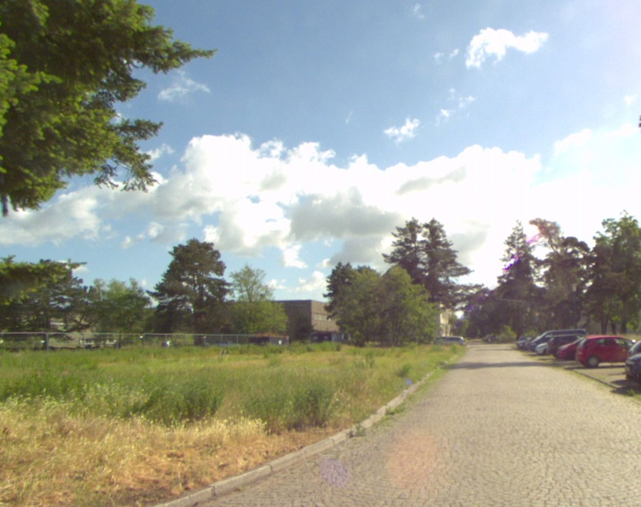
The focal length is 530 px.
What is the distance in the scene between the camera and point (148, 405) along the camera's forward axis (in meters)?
10.3

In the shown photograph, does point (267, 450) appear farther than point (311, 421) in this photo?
No

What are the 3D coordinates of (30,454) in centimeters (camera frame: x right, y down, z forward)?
(-342, 251, 723)

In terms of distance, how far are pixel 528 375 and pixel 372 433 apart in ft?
39.1

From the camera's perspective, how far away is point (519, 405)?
454 inches

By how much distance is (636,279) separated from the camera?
6685cm

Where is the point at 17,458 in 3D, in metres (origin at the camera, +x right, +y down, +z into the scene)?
(-3.24, 2.32, 6.56)

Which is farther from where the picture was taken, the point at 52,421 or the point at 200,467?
the point at 52,421

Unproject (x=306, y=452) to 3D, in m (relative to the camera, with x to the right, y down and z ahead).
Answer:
(-0.17, 2.88, 7.62)

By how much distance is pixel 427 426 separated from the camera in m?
9.63

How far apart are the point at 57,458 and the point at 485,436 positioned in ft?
19.3

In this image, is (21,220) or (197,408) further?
(197,408)

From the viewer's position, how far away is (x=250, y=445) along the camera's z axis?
24.4 ft

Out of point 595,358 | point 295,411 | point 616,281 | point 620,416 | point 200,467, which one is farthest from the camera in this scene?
point 616,281

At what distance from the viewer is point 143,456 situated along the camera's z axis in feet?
23.8

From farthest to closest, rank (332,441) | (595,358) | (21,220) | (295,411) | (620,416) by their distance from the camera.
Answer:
1. (595,358)
2. (620,416)
3. (295,411)
4. (332,441)
5. (21,220)

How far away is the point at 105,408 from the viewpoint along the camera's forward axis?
9877 millimetres

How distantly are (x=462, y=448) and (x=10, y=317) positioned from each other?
5820mm

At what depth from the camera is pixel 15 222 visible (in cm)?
703

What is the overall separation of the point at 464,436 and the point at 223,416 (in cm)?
473

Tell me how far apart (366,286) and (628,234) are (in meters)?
37.9

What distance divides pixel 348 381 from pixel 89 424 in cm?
611

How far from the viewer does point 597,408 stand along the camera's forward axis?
10.7 metres
